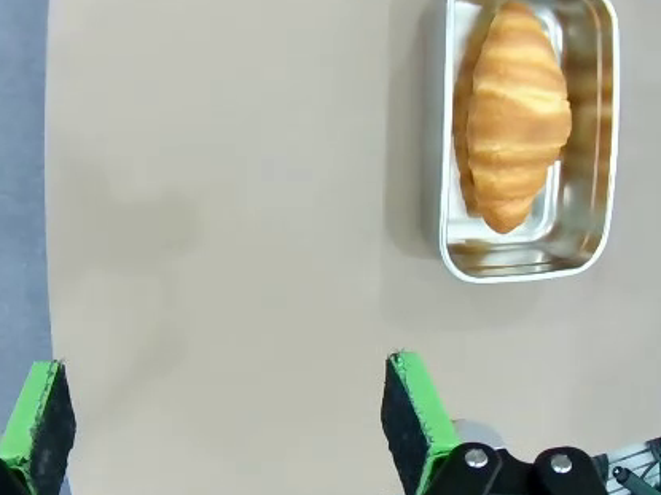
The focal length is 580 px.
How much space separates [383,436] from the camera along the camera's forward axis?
42.4cm

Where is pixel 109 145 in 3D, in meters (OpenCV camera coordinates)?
(-0.130, -0.060, 0.321)

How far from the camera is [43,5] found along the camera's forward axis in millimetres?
998

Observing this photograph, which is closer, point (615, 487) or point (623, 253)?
point (623, 253)

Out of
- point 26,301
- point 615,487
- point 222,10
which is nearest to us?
point 222,10

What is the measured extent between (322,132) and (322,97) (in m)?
0.02

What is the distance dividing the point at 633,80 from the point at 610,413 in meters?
0.29

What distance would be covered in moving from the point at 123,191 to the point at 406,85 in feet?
0.62

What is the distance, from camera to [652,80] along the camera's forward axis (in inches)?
15.96

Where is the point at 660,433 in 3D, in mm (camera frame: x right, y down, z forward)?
(346, 195, 516)

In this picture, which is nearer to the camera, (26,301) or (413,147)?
(413,147)

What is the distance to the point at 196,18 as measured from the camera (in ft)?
1.03

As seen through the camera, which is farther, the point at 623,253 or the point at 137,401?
the point at 623,253

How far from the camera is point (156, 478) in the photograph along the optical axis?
15.28 inches

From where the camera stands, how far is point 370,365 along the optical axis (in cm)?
40.3

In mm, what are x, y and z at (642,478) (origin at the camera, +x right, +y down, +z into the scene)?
(472, 344, 733)

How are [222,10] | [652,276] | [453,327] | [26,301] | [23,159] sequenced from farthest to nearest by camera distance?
[26,301]
[23,159]
[652,276]
[453,327]
[222,10]

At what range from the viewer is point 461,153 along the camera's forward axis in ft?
1.22

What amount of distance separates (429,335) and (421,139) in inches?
5.45

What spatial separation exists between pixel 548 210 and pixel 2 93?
107.3cm

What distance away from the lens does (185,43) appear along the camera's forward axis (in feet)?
1.04

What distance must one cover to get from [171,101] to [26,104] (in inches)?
35.92

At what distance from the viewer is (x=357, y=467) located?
426mm
